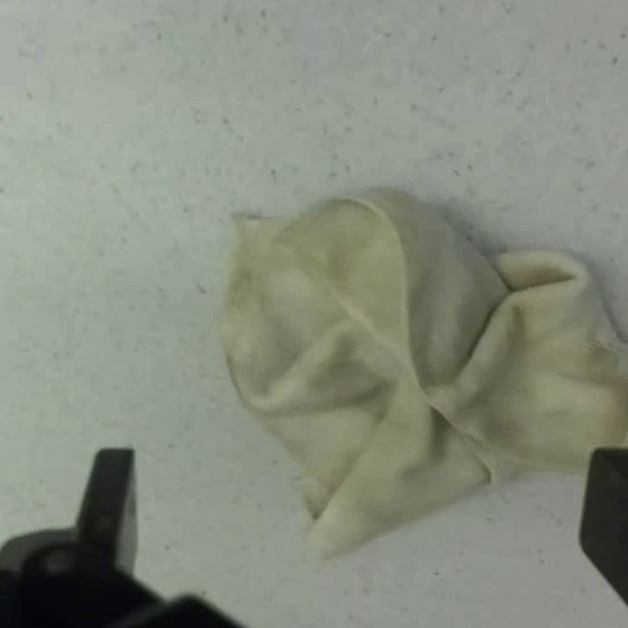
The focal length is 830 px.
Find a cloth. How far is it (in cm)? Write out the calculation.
Position in the image: (436, 374)
Opposite edges: (243, 400), (593, 283)
Size in the image = sqrt((593 - 243)^2 + (400 - 283)^2) = 369 px
Real size ≈ 15.4 cm
Depth = focal length * real size / size in the image = 830 * 15.4 / 369 = 34.6 cm
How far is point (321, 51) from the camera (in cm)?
33.6
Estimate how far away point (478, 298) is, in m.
0.340
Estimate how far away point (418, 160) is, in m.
0.351
